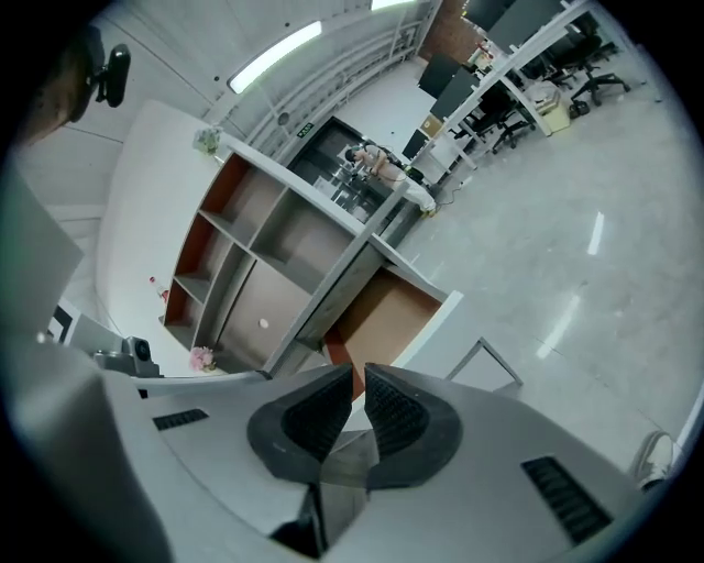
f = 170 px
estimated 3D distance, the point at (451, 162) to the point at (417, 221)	173 centimetres
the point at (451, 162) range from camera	276 centimetres
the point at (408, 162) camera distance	283 centimetres
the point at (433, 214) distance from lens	223 centimetres
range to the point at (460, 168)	245 centimetres
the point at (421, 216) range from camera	272 centimetres
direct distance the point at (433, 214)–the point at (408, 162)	153 centimetres
